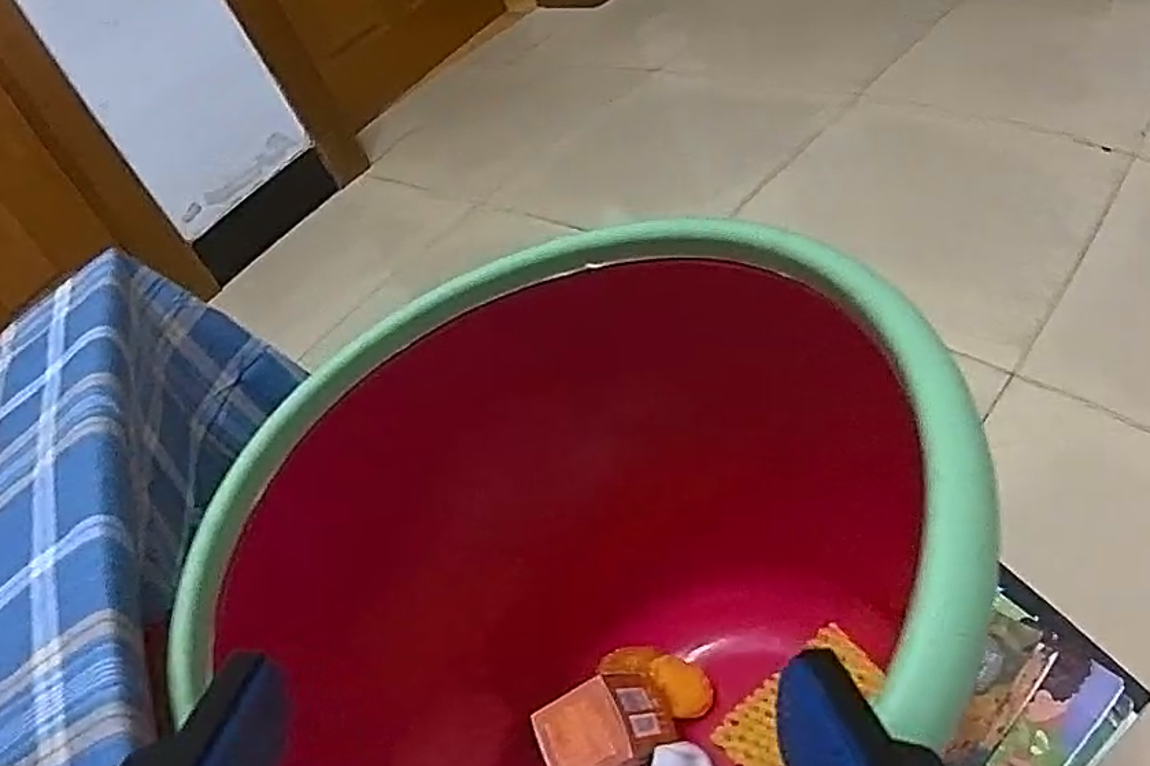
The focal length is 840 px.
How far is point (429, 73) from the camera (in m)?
2.160
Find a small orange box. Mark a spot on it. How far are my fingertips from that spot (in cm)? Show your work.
Where the fingertips would meet: pixel (535, 675), depth ≈ 12.9 cm
Small orange box: pixel (605, 726), depth ≈ 38.2 cm
Forward = object depth − fingertip depth = 38.2 − 12.9 = 25.3 cm
Right of the fingertips ≈ 3.5 cm
Down from the fingertips ≈ 9.7 cm
Straight-line distance = √(forward² + right² + down²) = √(25.3² + 3.5² + 9.7²) = 27.3 cm
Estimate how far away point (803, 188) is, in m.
1.170
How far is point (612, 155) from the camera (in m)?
1.453
